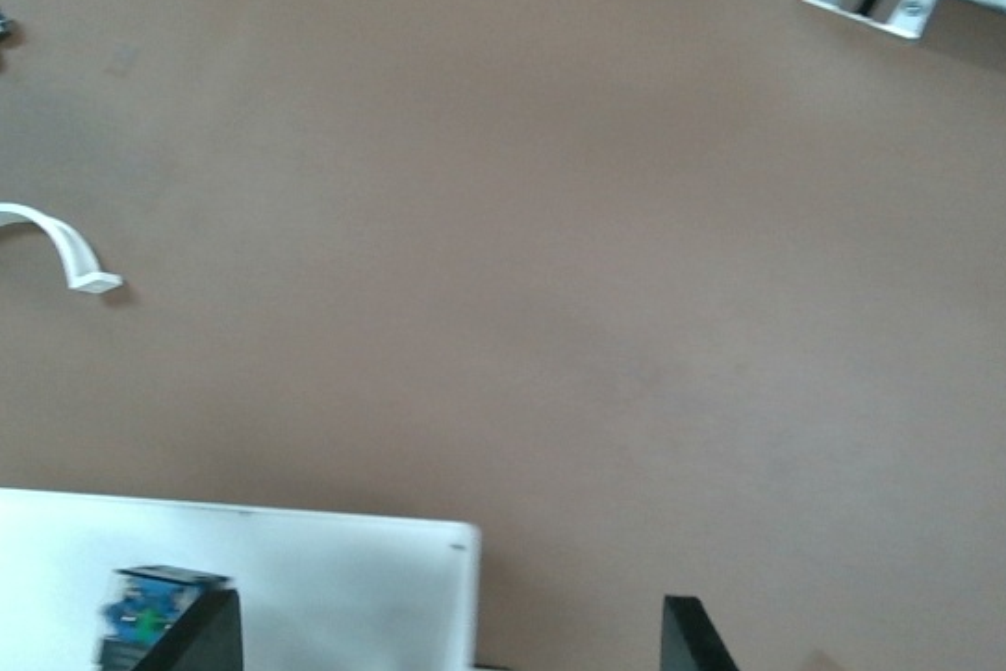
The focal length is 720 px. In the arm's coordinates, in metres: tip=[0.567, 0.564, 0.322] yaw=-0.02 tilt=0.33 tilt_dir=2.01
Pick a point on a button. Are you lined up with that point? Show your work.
Button: at (149, 603)
Spot straight below the gripper: (559, 524)
Offset right in the picture ≈ -0.138 m
Offset up in the picture ≈ -0.015 m
Picture right, in the arm's axes = (cos(yaw), sin(yaw)) = (cos(-0.02), sin(-0.02)) = (1.000, -0.020)
Picture up, in the arm's axes = (-sin(yaw), cos(yaw)) = (0.020, 1.000)
Move = offset right * picture right + offset up * picture up = -0.138 * (1.000, -0.020) + (-0.015) * (0.020, 1.000) = (-0.138, -0.012) m
New position = tip + move = (0.567, 0.564) + (-0.138, -0.012) = (0.429, 0.552) m
Length of the move = sqrt((-0.138)^2 + (-0.012)^2) = 0.139 m
Lined up (within 0.02 m)? 0.139 >= 0.02, so no
